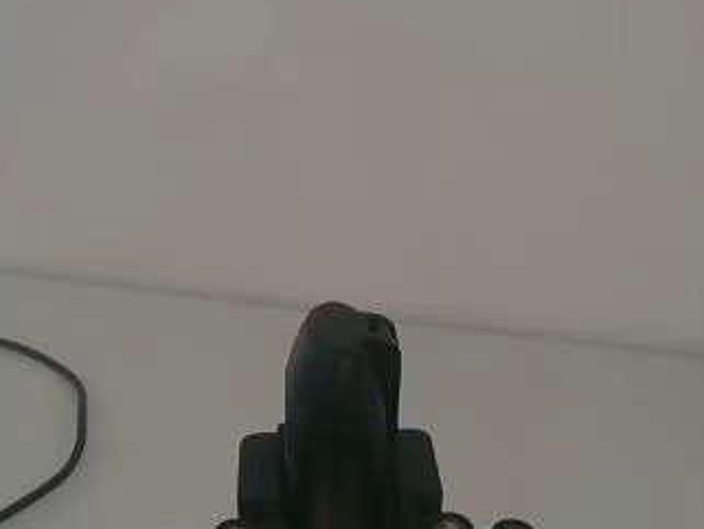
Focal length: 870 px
The actual distance between the surface at (91, 264) and the surface at (200, 174) is close to 11 cm.
The surface at (466, 354) lies at a distance from the surface at (268, 60) of about 21 cm.
distance from the surface at (577, 455) to the surface at (279, 97) is roughly 28 cm
In camera coordinates, the surface at (31, 163) has a depth of 59 cm.
From the camera's viewpoint, the farther of the surface at (91, 264) and the surface at (268, 60) is the surface at (91, 264).
Ranking the surface at (200, 174) and the surface at (577, 455) by depth, the farther comes out as the surface at (200, 174).
Along the camera's viewing axis, the surface at (466, 354) is 47 cm out.
